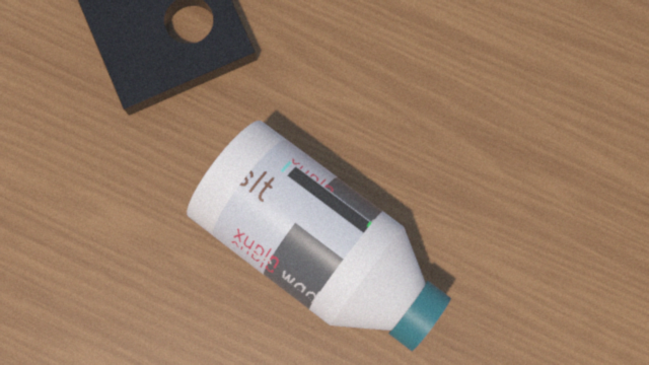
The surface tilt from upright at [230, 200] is 66 degrees.
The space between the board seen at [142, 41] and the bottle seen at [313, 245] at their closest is 0.039 meters.
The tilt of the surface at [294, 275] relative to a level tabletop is 47 degrees.
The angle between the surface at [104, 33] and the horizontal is 0 degrees.
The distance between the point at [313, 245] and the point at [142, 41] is 0.143 meters.
